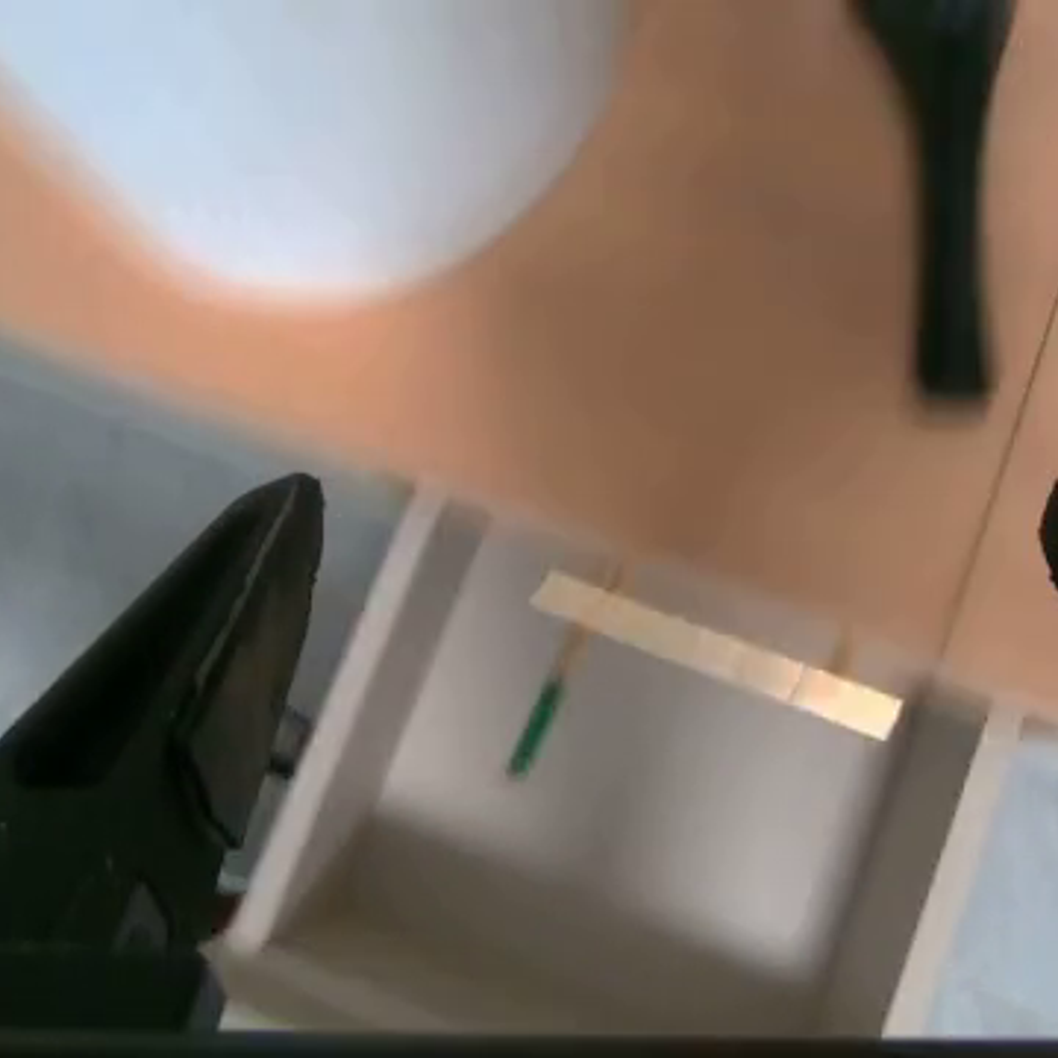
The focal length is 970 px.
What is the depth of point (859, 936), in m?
0.60
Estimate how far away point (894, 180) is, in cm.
29.0
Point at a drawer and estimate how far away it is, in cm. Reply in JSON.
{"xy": [703, 883], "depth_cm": 64.8}
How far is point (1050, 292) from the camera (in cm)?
28.6
